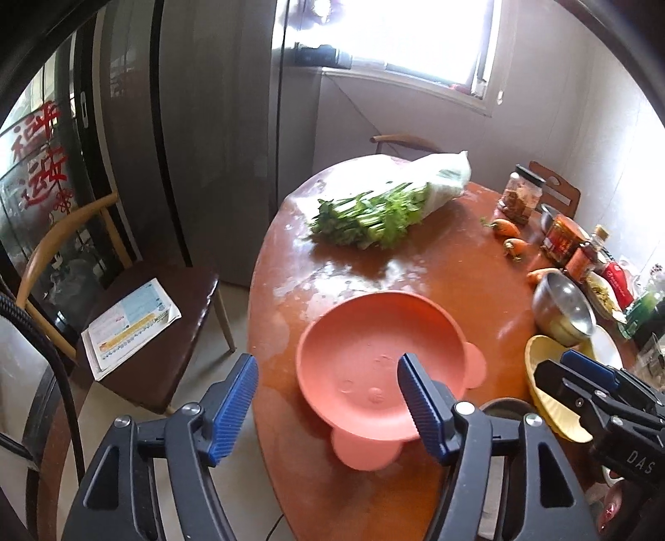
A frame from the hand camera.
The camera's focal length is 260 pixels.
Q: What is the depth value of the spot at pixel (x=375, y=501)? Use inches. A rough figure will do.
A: Roughly 5 in.
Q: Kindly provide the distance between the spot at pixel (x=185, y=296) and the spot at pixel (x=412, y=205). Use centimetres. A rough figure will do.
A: Roughly 60 cm.
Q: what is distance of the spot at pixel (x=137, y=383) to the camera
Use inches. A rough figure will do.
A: Roughly 17 in.
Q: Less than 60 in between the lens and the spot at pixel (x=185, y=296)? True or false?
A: True.
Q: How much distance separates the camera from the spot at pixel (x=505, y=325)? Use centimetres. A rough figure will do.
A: Roughly 27 cm.
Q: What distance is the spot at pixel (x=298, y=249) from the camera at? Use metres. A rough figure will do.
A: Roughly 0.31 m.
